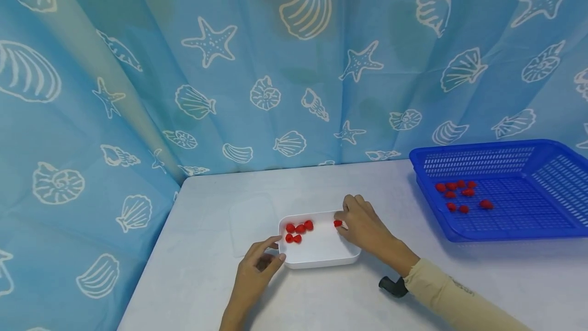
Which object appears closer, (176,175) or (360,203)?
(360,203)

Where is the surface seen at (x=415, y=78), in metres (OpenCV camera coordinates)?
(0.280, -0.215, 0.504)

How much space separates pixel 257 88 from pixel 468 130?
581 millimetres

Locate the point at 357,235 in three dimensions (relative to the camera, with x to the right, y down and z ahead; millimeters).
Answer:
(127, 143, 424)

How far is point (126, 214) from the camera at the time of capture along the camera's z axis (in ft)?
1.73

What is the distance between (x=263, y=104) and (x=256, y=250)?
0.36 m

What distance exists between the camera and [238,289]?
41.7 centimetres

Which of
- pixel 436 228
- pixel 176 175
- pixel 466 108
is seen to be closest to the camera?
pixel 436 228

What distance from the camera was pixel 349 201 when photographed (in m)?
0.49

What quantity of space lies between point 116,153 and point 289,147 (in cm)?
41.4

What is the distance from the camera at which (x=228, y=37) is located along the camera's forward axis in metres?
0.43

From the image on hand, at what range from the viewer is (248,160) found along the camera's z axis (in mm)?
689

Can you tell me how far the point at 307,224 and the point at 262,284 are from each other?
17.8cm

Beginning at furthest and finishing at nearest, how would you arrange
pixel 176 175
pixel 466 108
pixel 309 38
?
pixel 176 175, pixel 466 108, pixel 309 38

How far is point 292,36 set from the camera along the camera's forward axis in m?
0.43

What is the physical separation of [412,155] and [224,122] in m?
0.48

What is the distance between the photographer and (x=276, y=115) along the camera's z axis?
576 millimetres

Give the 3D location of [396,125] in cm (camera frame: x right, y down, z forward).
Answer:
(28.1, -11.6, 59.3)

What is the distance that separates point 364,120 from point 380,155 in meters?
0.15

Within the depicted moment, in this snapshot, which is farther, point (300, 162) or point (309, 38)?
point (300, 162)

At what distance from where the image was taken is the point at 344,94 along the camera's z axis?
0.54m

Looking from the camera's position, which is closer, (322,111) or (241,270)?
(241,270)

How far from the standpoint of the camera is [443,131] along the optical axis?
624 mm
